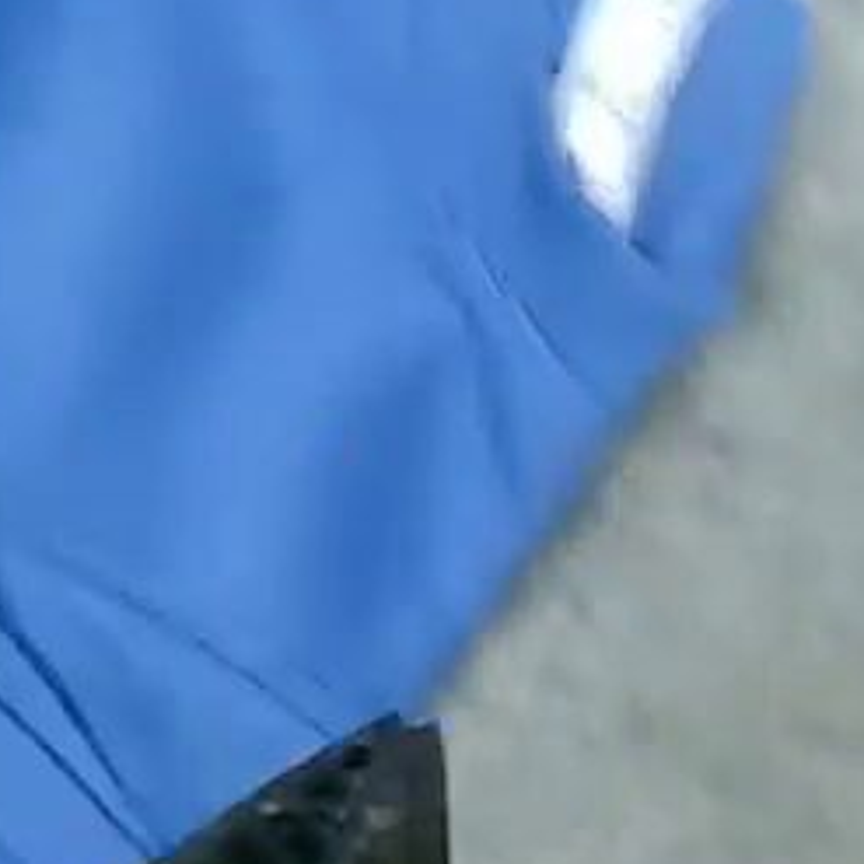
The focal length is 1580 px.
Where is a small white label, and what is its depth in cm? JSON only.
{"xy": [634, 54], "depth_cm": 23.8}
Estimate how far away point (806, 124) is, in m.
0.252
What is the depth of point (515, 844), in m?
0.239
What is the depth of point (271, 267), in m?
0.220
